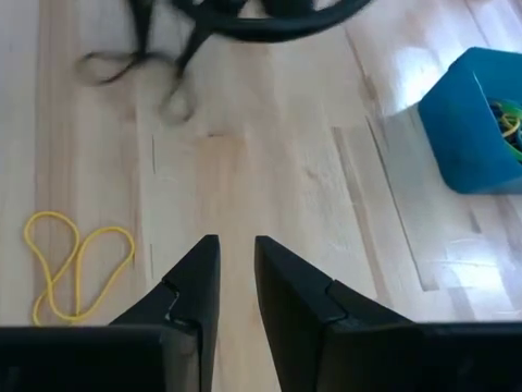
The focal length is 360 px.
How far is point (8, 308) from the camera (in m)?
0.212
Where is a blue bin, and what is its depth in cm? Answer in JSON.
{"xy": [489, 74], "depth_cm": 34.9}
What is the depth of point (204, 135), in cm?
29.3
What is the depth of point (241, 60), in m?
0.335
